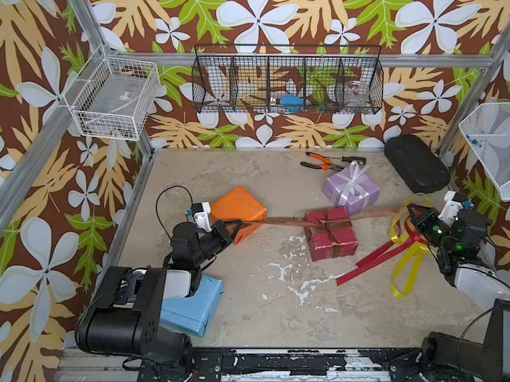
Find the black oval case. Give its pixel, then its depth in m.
(425, 171), 1.089 m
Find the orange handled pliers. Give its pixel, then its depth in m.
(328, 165), 1.160 m
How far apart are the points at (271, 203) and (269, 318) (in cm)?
38.2
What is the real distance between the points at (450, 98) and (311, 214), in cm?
65.3
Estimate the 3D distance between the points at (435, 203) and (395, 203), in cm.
13.1
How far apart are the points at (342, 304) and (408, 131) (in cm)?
72.1
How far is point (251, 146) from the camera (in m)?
1.270
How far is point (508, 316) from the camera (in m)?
0.443
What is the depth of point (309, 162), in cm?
118.8
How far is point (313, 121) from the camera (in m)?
1.169
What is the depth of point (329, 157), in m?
1.197
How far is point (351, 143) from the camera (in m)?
1.252
